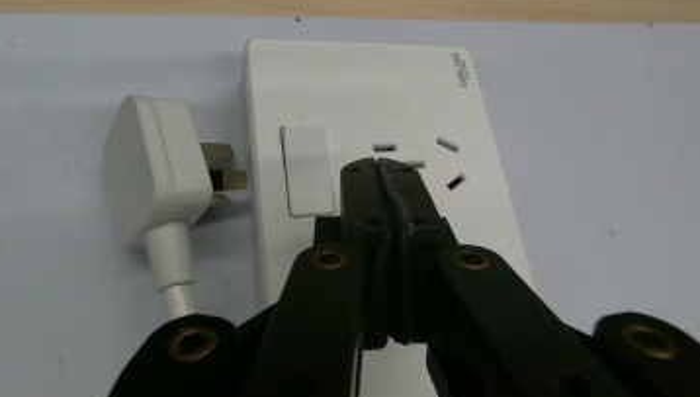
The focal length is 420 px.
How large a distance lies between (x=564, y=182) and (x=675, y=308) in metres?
0.069

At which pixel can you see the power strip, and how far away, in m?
[374, 94], 0.146 m

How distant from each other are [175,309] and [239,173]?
46 mm

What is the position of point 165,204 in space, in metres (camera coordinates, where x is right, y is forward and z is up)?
(-0.048, 0.109, -0.002)

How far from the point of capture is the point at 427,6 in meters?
0.231

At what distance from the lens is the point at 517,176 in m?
0.181

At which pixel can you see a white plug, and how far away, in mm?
(155, 167), 107 mm

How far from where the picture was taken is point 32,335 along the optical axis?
0.391 feet

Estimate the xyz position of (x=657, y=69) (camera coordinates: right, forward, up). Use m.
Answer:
(0.168, 0.229, 0.071)

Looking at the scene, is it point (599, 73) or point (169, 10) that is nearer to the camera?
point (169, 10)

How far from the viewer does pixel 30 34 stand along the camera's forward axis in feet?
0.483

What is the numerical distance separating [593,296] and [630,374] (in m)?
0.132

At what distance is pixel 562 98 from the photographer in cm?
20.4

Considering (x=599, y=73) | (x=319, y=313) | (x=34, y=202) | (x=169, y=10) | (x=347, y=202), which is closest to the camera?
(x=319, y=313)

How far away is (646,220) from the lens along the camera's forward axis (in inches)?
7.56

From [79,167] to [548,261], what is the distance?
0.176 meters

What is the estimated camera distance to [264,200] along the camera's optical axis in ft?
0.410

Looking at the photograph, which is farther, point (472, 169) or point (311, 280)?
point (472, 169)

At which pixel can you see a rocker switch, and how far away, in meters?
(307, 169), 0.131 meters

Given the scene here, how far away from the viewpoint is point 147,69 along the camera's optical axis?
154 mm
